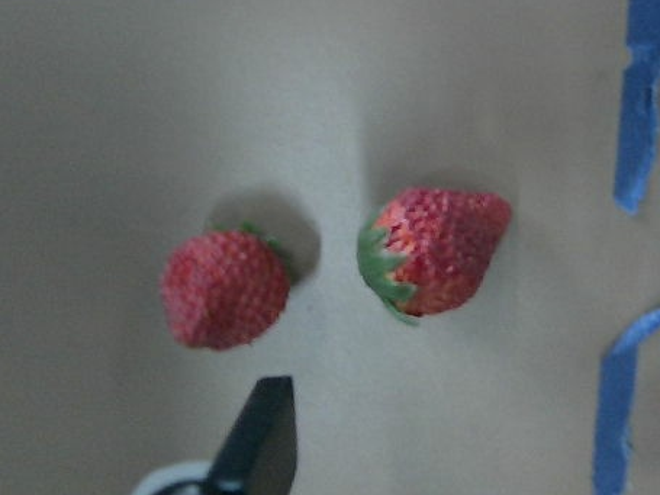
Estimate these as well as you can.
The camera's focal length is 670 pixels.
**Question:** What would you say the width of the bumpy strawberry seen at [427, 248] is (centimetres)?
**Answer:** 3.8 centimetres

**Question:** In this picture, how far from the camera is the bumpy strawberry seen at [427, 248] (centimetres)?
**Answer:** 15.5 centimetres

